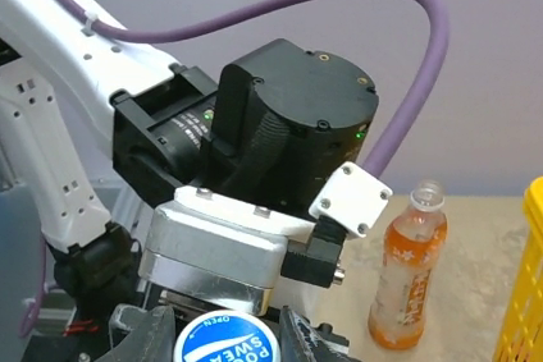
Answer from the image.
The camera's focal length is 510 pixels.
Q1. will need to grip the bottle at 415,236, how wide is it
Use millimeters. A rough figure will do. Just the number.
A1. 48

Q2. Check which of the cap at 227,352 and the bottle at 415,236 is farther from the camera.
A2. bottle

